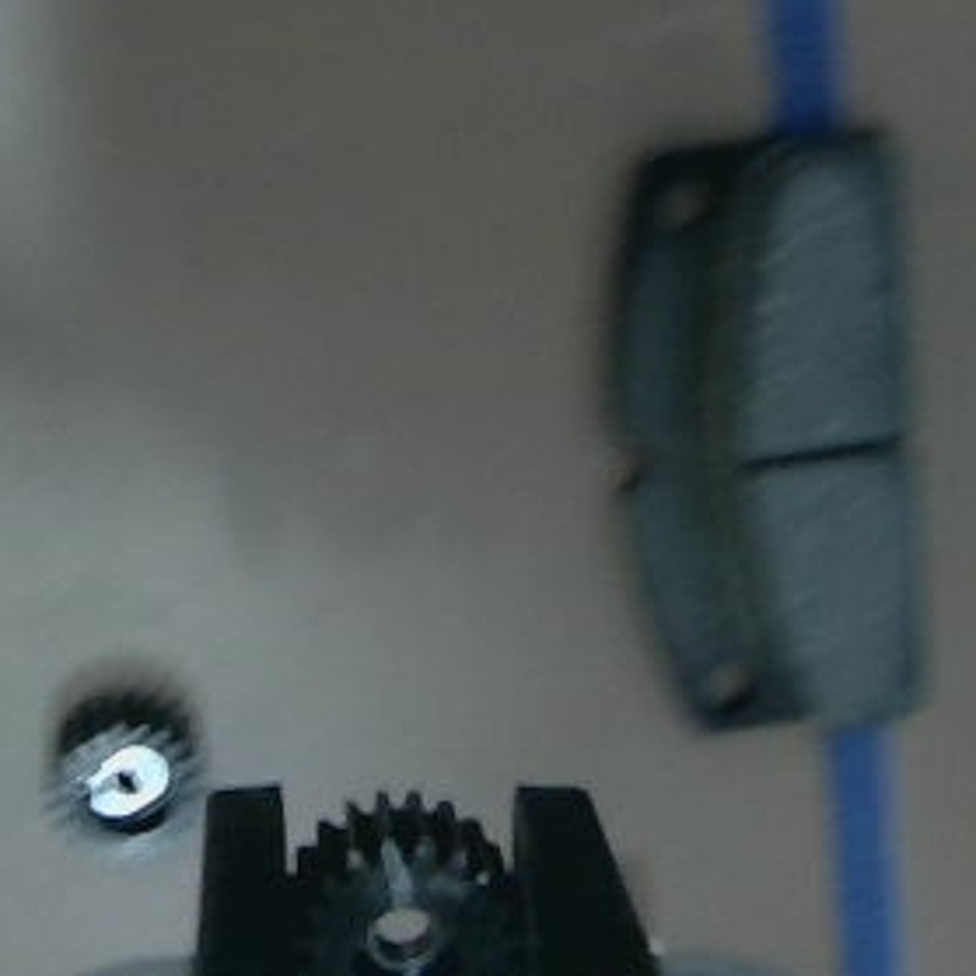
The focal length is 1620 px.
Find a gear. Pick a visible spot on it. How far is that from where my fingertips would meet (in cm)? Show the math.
Where the fingertips would meet: at (397, 889), depth: about 16.0 cm
Gear: at (407, 886), depth: about 13.8 cm
Forward = object depth - fingertip depth = 13.8 - 16.0 = -2.2 cm
Right of the fingertips: about -0.1 cm
Down from the fingertips: about -0.8 cm
Distance = sqrt(forward^2 + right^2 + down^2) = sqrt((-2.2)^2 + (-0.1)^2 + (-0.8)^2) = 2.3 cm
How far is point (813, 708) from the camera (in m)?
0.236
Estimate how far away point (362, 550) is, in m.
0.233
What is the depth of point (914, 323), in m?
0.233
